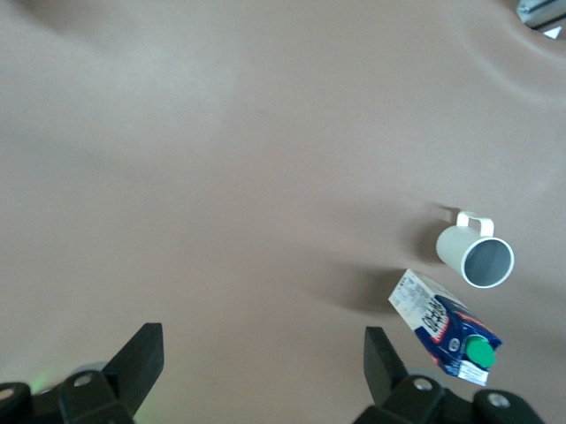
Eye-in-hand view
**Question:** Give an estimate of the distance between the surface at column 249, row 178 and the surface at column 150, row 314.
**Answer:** 0.316 m.

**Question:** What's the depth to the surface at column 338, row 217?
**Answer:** 0.607 m.

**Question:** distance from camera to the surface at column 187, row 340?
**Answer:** 0.651 m.

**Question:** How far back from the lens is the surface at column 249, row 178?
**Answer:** 0.589 m.

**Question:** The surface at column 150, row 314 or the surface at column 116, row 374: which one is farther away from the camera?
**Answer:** The surface at column 150, row 314.

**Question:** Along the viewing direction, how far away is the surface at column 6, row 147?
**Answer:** 0.567 m.

